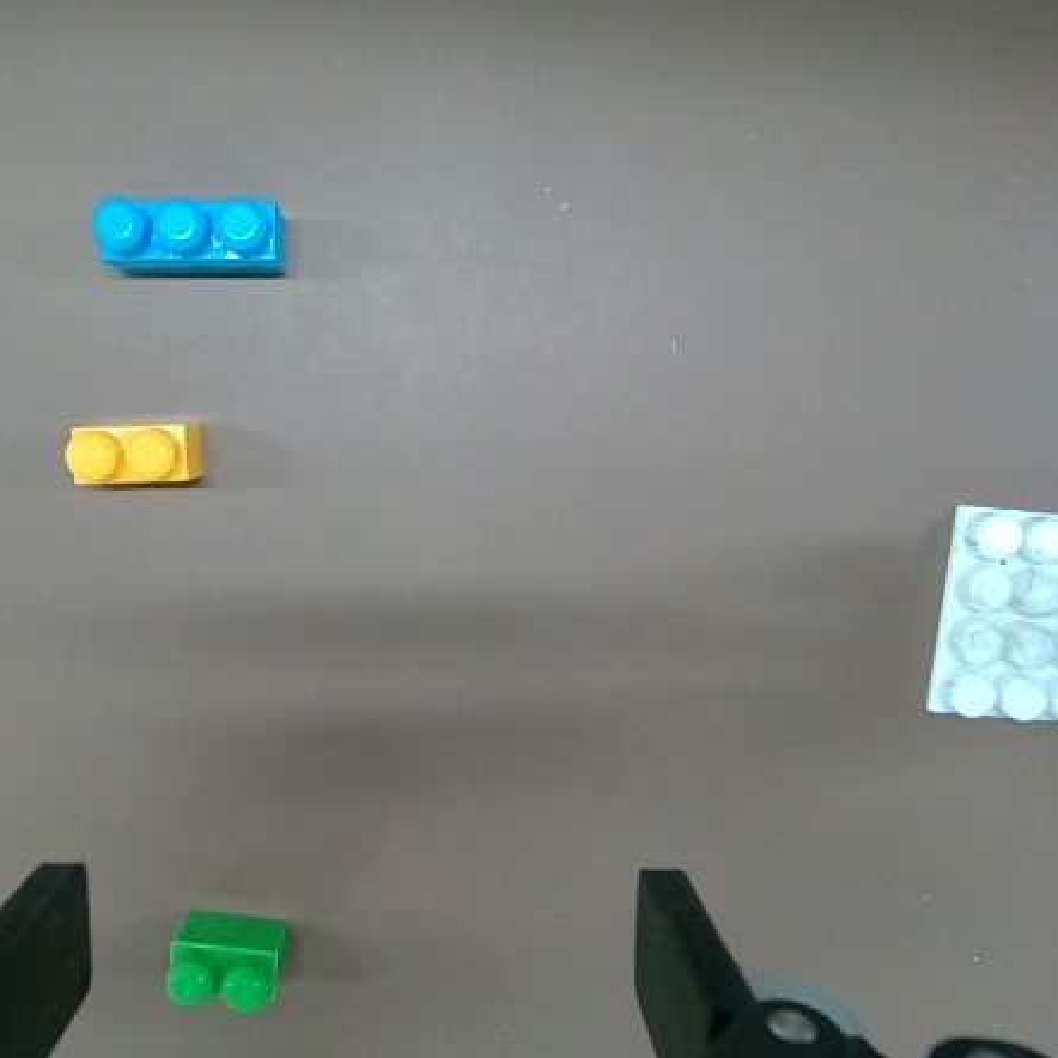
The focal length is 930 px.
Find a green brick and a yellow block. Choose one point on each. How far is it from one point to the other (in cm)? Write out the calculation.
Green brick: at (228, 953), depth: about 53.5 cm
Yellow block: at (137, 455), depth: about 49.2 cm
Gap across the image: about 28.7 cm
Depth gap = 53.5 - 49.2 = 4.3 cm
Total distance = sqrt(gap across the image^2 + depth gap^2) = sqrt(28.7^2 + 4.3^2) = 29.0 cm
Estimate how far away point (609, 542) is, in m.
0.550
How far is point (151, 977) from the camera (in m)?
0.577
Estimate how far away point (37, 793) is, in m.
0.562
